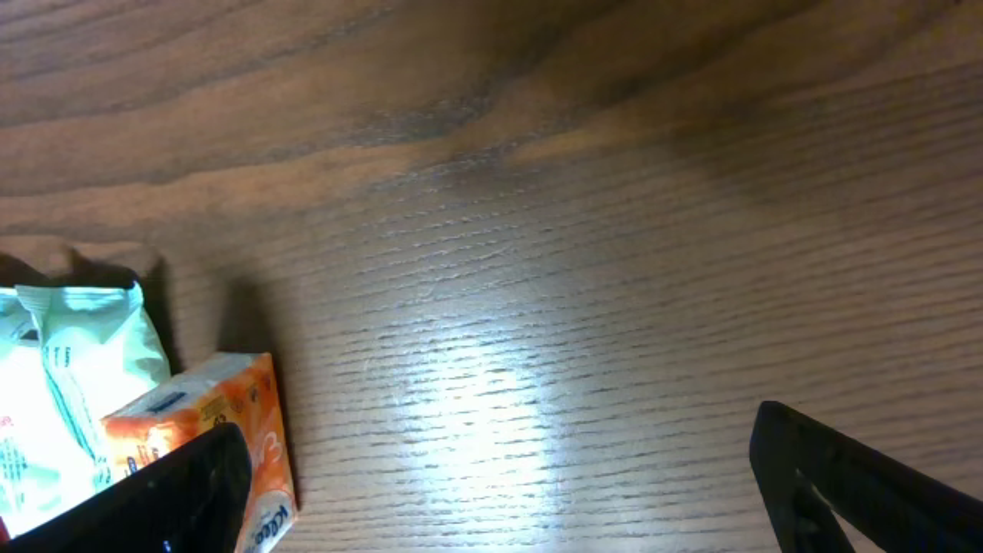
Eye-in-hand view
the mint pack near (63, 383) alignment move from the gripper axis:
Left by 15.0 centimeters, down by 3.6 centimeters
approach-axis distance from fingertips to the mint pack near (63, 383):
6.9 centimeters
